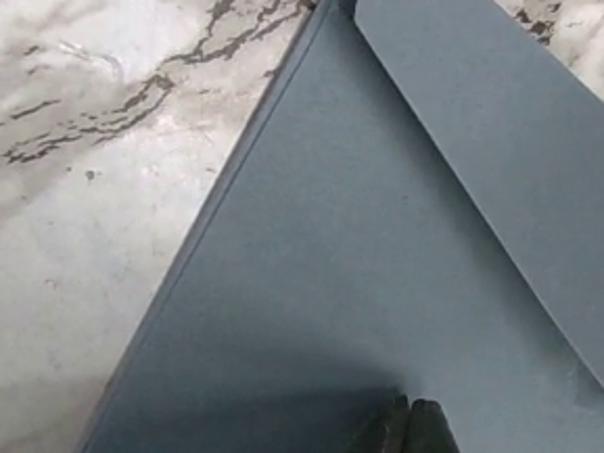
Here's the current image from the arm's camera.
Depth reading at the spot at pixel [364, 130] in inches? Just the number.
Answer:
4.9
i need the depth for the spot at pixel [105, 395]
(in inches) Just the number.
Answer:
4.8
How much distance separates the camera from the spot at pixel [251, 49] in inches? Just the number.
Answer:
4.5
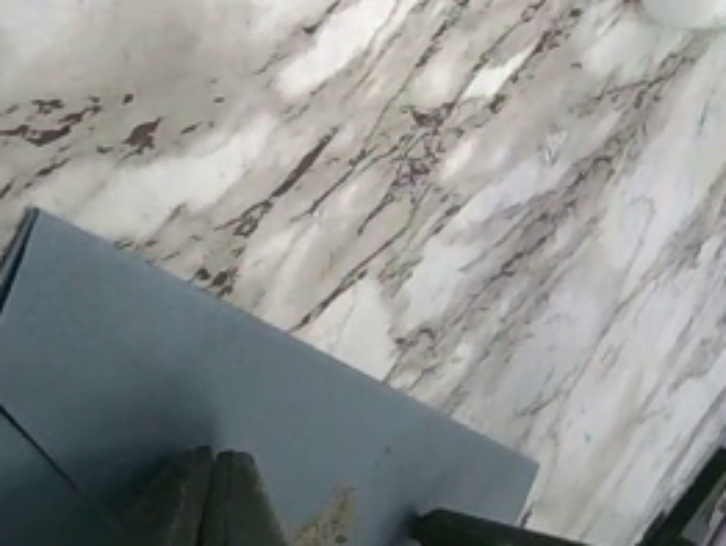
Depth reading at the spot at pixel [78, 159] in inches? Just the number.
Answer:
4.3
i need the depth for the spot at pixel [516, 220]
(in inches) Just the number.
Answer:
8.5
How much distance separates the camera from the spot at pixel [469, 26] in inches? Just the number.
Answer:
6.6
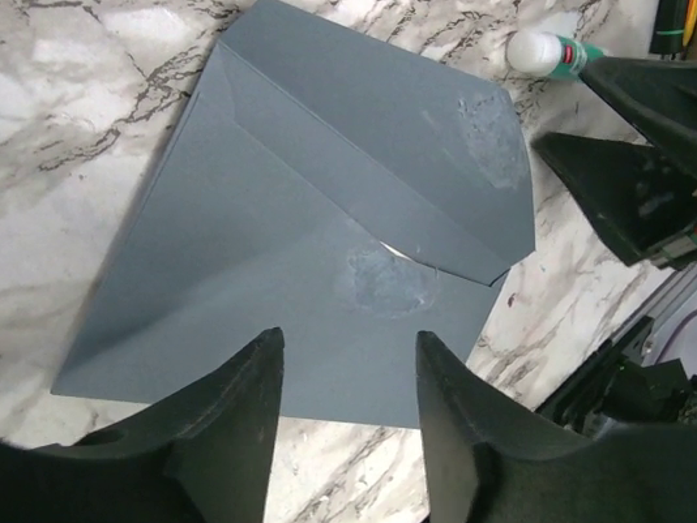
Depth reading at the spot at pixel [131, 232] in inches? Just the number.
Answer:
5.9
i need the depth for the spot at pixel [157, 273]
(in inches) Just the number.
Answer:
6.3
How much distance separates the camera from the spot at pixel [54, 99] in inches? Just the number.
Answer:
5.0
